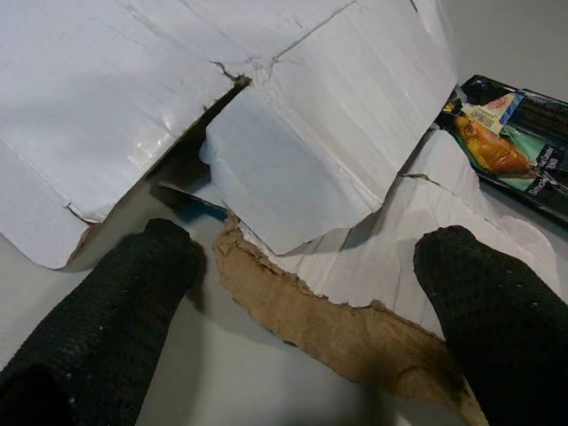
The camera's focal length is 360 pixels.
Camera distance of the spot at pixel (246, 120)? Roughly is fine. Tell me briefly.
The depth of the spot at pixel (246, 120) is 0.08 m.

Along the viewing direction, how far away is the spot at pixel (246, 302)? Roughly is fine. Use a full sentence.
The distance from the camera to the spot at pixel (246, 302) comes out to 0.09 m.

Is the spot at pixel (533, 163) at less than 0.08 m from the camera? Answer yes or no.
No

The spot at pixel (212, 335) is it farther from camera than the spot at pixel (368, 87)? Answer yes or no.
No

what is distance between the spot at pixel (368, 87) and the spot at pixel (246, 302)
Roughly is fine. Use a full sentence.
Taking depth into account, the spot at pixel (368, 87) and the spot at pixel (246, 302) are 0.07 m apart.

